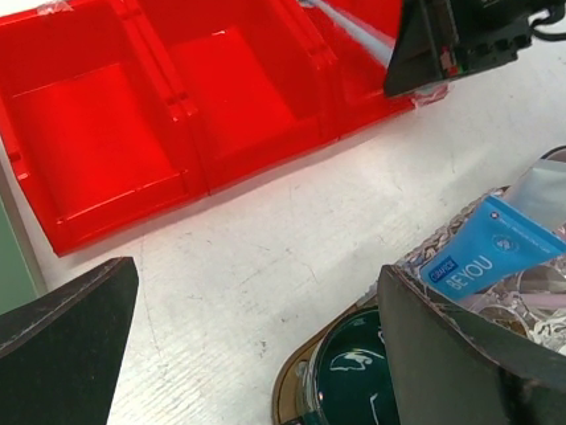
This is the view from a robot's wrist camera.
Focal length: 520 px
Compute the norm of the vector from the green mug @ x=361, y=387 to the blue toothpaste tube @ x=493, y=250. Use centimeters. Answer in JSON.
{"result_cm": 13.5}
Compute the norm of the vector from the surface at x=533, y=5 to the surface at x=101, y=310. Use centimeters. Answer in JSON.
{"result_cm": 28.8}
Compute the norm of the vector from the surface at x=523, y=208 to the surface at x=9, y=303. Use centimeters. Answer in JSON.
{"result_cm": 34.5}
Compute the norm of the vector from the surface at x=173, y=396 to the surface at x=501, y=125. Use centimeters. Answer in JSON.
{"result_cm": 38.8}
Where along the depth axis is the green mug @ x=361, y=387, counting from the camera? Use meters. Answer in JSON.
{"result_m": 0.349}
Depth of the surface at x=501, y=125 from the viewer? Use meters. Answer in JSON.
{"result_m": 0.508}
